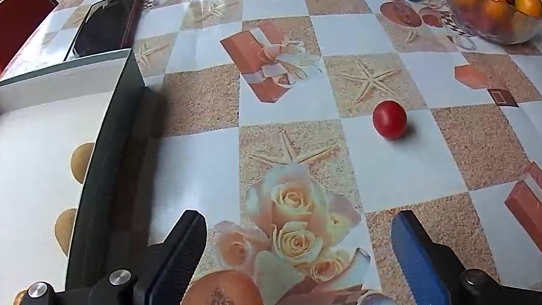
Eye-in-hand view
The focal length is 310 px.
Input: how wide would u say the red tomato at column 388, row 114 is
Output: approx. 2.0 cm
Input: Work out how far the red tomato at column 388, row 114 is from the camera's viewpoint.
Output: approx. 17.3 cm
